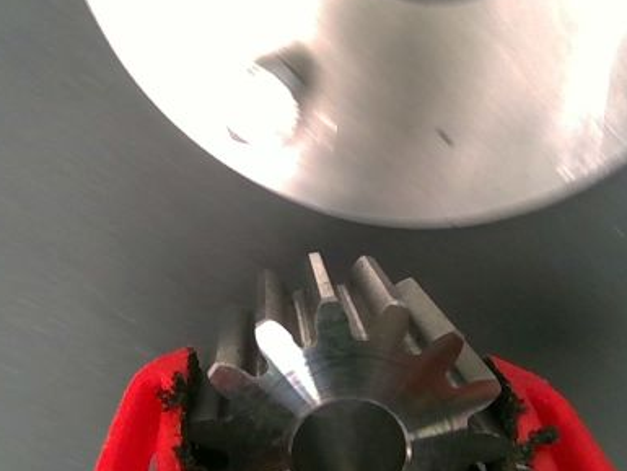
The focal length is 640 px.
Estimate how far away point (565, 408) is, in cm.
8.0
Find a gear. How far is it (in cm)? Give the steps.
Location: (342, 432)
Edges: (210, 384), (483, 466)
Size in pixels = √((483 - 210)² + (466 - 384)²) = 285 px
Actual size ≈ 3.8 cm
Distance from the camera = focal length × actual size / size in pixels = 640 × 3.8 / 285 = 8.5 cm
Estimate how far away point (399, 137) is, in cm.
12.4
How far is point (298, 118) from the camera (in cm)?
12.4
